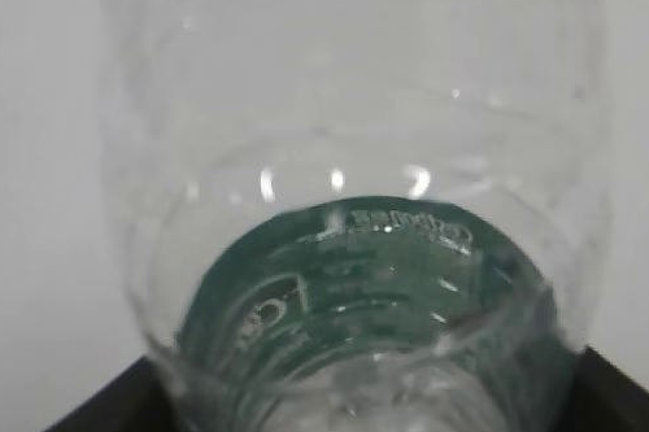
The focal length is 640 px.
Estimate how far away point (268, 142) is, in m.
0.277
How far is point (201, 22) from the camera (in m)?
0.359
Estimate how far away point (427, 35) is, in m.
0.345
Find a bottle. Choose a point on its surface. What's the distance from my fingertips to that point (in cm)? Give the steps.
Where the fingertips would meet: at (364, 353), depth ≈ 12.1 cm
Bottle: at (355, 166), depth ≈ 26.2 cm
Forward = object depth − fingertip depth = 26.2 − 12.1 = 14.1 cm
Right of the fingertips ≈ -0.5 cm
Down from the fingertips ≈ -4.7 cm
Total distance = √(forward² + right² + down²) = √(14.1² + (-0.5)² + (-4.7)²) = 14.9 cm
